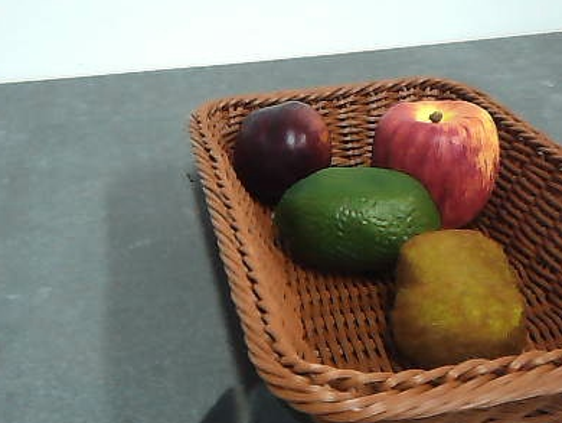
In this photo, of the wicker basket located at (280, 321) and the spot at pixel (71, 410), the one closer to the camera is the wicker basket located at (280, 321).
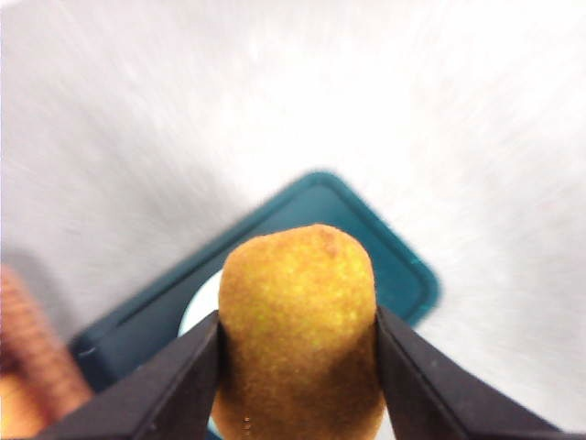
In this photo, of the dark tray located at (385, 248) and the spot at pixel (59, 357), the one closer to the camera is the spot at pixel (59, 357).
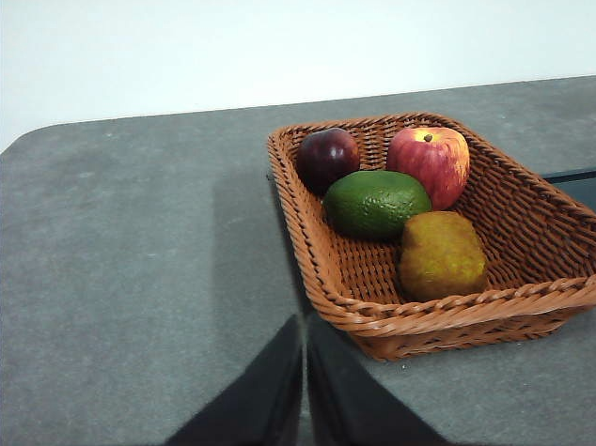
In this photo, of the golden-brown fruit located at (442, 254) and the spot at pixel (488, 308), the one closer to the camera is the spot at pixel (488, 308).
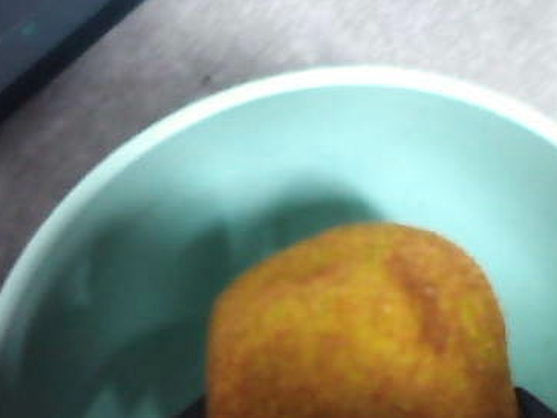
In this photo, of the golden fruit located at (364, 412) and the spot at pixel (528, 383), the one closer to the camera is the golden fruit located at (364, 412).
